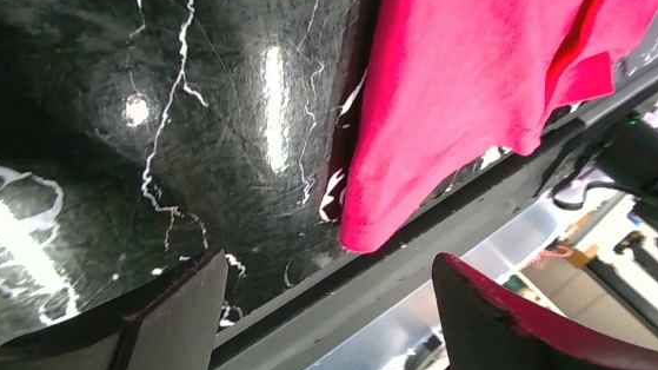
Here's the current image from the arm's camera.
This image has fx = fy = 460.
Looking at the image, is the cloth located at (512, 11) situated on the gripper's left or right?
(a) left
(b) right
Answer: b
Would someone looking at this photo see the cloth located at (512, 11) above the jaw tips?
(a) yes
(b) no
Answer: a
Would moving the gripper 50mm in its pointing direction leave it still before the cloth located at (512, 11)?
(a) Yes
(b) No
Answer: a
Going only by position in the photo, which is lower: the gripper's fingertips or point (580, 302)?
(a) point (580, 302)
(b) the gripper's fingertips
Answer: a
